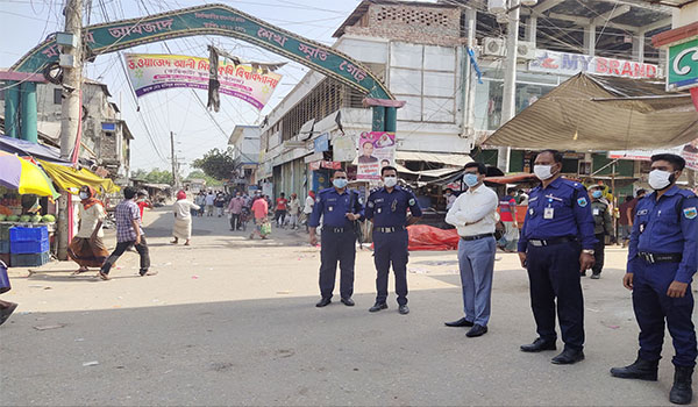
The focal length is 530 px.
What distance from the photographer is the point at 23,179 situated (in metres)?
8.50

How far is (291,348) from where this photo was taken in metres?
4.90

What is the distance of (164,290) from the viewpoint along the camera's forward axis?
8.27m

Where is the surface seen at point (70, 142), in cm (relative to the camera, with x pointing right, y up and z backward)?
(-593, 130, -1119)

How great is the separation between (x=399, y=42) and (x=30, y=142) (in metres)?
14.0

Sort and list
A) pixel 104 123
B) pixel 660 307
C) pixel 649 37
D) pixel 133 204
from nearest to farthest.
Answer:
pixel 660 307, pixel 133 204, pixel 649 37, pixel 104 123

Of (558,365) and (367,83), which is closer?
(558,365)

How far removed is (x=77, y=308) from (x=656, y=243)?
6566 millimetres

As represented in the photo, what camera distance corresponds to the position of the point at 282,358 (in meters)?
4.58

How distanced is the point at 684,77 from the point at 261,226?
14292 mm

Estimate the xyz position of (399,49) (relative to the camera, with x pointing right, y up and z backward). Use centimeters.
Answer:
(203, 618, -2105)

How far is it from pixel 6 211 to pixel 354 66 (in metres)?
8.66

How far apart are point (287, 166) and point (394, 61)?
15.1 meters

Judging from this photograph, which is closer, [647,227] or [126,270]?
[647,227]

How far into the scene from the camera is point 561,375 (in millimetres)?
4176

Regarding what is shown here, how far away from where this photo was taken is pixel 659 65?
24.2 m

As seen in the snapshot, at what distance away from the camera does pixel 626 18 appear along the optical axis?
2402 centimetres

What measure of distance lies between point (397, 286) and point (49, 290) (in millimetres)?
5537

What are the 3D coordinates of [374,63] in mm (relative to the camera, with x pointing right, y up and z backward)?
(997, 5588, -20938)

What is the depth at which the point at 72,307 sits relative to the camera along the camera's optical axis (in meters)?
6.87

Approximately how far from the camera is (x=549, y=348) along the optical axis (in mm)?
4801

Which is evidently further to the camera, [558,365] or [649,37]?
[649,37]

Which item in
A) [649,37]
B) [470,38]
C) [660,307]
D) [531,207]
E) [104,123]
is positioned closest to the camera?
[660,307]
